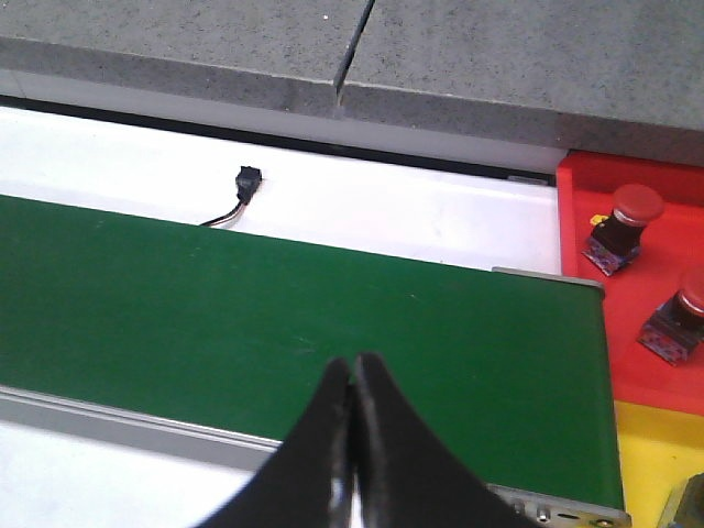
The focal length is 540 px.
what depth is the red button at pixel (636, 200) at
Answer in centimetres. Approx. 42.1 cm
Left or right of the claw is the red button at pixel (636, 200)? Right
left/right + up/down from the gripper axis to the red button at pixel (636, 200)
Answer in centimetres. 21.7 cm to the right, then 4.0 cm down
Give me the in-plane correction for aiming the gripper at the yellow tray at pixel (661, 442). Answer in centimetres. 21.2 cm to the right, then 18.6 cm down
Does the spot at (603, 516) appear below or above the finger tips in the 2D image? Below
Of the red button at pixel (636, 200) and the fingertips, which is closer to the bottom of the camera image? The fingertips
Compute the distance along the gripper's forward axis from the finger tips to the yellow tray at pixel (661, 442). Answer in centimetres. Approx. 21.2 cm
